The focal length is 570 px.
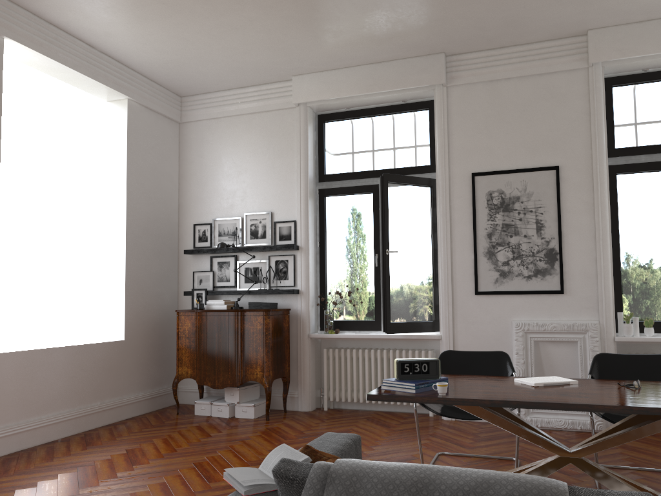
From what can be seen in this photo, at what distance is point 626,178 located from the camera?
5.97 meters

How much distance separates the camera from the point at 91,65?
19.7 feet

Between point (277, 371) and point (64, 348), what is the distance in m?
2.21

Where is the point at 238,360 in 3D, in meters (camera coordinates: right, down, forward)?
(-1.01, 1.10, 6.30)

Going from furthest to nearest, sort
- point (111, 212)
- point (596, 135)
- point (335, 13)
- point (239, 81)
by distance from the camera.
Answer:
point (239, 81)
point (111, 212)
point (596, 135)
point (335, 13)

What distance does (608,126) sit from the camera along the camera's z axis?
19.8 ft

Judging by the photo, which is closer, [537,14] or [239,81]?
[537,14]

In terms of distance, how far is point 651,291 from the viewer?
229 inches

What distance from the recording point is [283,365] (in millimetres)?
6557

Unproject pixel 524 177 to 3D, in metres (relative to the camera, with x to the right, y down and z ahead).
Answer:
(2.05, -0.87, 6.04)

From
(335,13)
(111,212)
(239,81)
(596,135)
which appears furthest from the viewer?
(239,81)

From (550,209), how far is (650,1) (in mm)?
2074

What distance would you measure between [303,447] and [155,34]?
4.94m

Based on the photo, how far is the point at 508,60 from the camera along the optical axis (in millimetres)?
6124

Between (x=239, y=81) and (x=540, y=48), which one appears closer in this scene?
(x=540, y=48)

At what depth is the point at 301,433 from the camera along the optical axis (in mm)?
5598

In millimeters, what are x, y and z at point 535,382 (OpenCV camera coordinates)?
(1293, 766, 3610)

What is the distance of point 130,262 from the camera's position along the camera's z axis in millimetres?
6572

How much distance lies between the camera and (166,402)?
710 centimetres

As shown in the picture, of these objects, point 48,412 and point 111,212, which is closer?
point 48,412

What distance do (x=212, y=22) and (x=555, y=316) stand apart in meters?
4.50

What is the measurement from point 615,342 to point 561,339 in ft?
1.66

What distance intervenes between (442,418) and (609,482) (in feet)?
9.85
